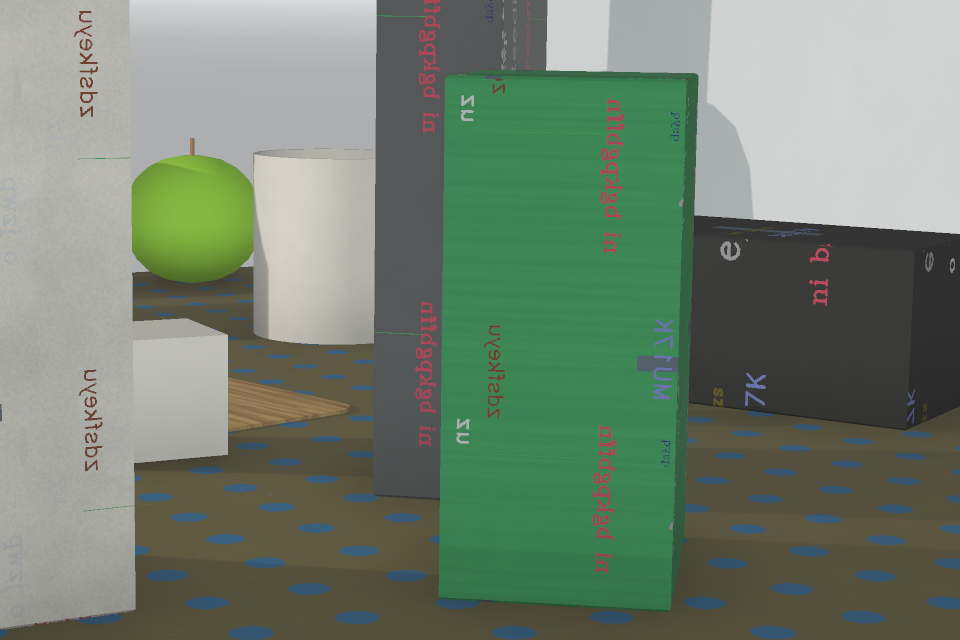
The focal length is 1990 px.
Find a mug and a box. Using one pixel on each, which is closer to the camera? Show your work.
Mug: pixel (314, 245), depth ≈ 96.0 cm
Box: pixel (566, 336), depth ≈ 52.3 cm
Comparison: 52.3 < 96.0
Answer: box
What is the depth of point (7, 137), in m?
0.489
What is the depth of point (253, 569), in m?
0.566
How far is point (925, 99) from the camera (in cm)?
94.3
